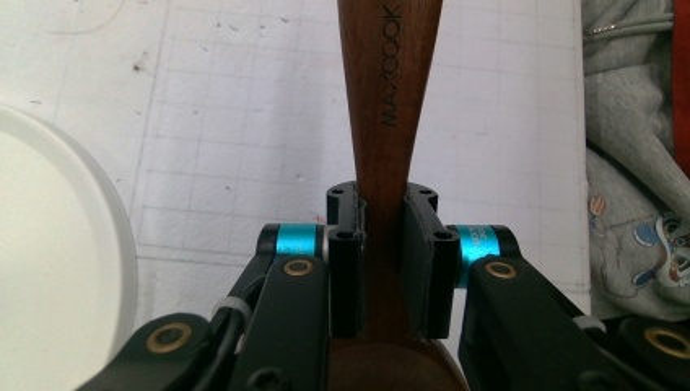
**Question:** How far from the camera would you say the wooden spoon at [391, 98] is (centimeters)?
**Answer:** Around 7.5 centimeters.

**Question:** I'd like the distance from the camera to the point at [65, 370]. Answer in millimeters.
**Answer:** Around 160 millimeters.

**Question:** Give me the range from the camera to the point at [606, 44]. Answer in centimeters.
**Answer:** Around 28.5 centimeters.

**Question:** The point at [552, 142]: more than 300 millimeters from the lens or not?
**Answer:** No.

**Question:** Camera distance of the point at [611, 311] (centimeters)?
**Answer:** Around 28.9 centimeters.

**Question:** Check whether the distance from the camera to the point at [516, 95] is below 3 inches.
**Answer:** No.

